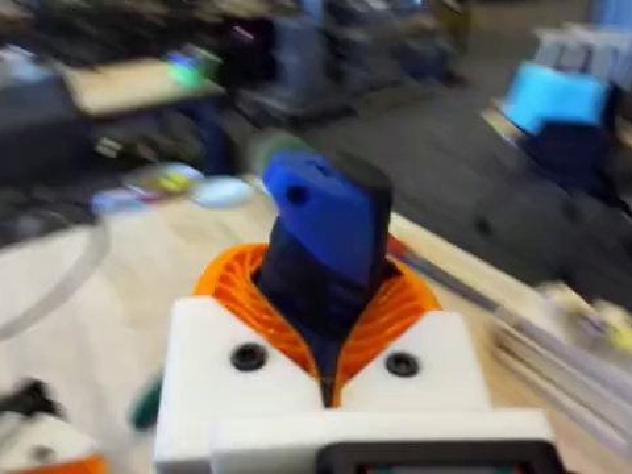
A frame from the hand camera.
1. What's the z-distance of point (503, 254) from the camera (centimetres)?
approx. 237 cm
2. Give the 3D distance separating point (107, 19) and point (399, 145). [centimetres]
approx. 339 cm
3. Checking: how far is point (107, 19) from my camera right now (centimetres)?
approx. 491 cm
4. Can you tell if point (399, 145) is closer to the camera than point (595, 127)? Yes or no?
no
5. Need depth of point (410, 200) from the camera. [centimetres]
approx. 295 cm
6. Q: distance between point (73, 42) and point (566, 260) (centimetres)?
approx. 495 cm
